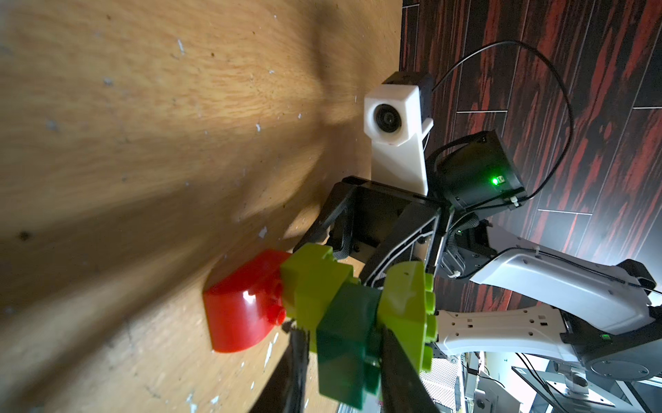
Question: Which way should I jog the tool to line it up with the lime green studded brick located at (x=405, y=310), left or right?
Answer: Right

